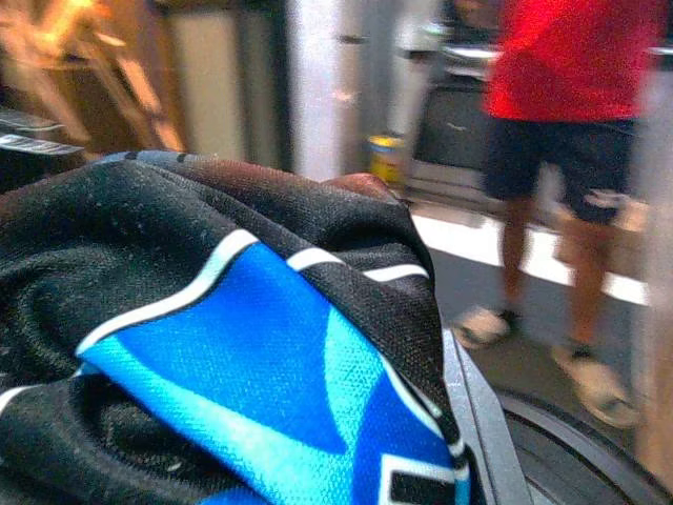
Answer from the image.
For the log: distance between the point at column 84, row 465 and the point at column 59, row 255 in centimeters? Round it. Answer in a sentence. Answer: The point at column 84, row 465 and the point at column 59, row 255 are 3 cm apart.
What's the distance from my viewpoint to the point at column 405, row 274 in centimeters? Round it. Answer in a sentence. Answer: The camera is separated from the point at column 405, row 274 by 8 cm.
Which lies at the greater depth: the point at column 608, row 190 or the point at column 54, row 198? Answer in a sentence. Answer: Out of the point at column 608, row 190 and the point at column 54, row 198, the one further from the camera is the point at column 608, row 190.
